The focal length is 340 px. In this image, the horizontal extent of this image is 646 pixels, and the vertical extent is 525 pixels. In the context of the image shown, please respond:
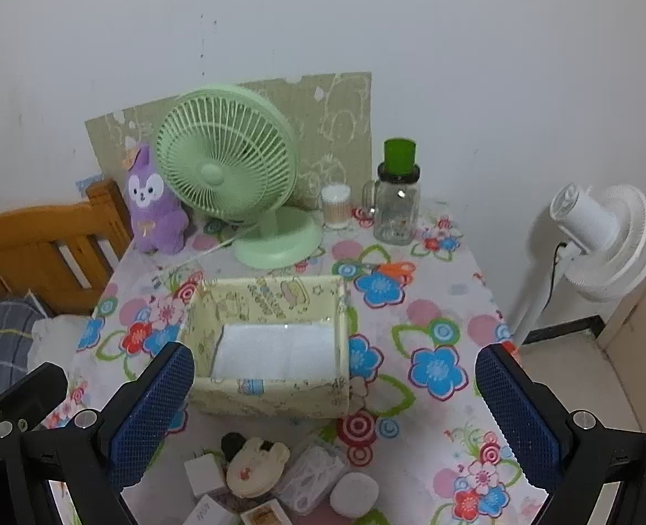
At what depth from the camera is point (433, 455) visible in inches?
13.22

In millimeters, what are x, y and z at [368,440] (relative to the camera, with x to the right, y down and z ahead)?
(52, 211, 362)

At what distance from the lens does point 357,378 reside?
16.85 inches

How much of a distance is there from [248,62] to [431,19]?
338 millimetres

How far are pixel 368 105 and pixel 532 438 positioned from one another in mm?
621

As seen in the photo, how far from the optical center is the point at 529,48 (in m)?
0.48

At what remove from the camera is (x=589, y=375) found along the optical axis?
3.378 ft

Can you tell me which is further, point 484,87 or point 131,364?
point 484,87

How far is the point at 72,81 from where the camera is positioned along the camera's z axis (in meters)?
0.49

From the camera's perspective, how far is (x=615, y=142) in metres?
0.60

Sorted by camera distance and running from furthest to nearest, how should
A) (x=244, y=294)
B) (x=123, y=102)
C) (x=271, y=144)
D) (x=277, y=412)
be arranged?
(x=123, y=102)
(x=244, y=294)
(x=271, y=144)
(x=277, y=412)

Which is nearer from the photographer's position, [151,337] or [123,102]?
[151,337]

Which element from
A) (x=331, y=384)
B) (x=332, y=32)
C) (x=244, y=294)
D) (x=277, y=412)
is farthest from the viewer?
(x=332, y=32)

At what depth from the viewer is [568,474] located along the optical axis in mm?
47

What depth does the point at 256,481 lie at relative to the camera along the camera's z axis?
0.30m

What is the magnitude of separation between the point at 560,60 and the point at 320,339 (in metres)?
0.73

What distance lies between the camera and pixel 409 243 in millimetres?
617

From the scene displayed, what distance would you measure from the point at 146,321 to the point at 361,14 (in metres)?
0.64

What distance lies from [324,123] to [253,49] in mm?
197

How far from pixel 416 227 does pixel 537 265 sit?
1.703 ft

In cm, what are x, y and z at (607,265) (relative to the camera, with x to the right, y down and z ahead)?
(60.9, 1.5, 54.4)

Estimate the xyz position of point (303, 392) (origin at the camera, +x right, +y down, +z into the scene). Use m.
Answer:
(-0.020, 0.132, 0.329)

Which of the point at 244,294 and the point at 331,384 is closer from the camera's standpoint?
the point at 331,384
